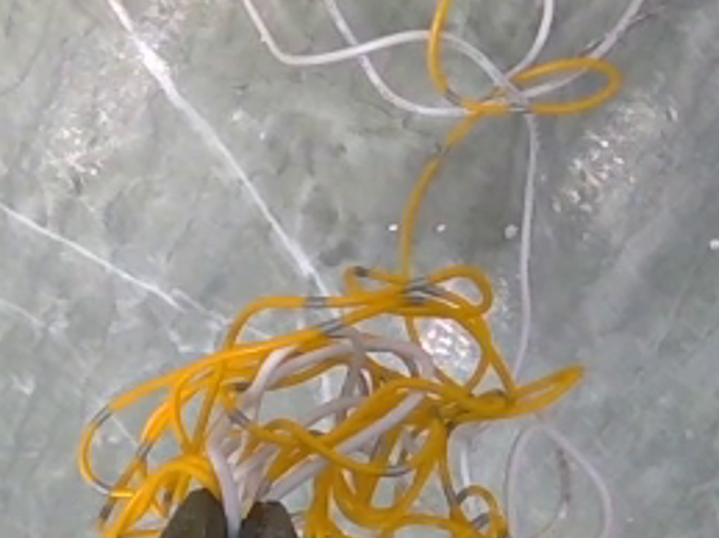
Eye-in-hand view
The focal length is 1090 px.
lens-to-pixel [265, 389] distance - 15.0 centimeters
pixel [673, 278] observed depth - 24.9 centimeters
pixel [192, 6] camera depth - 23.8 centimeters
camera range to pixel [631, 56] - 23.5 centimeters
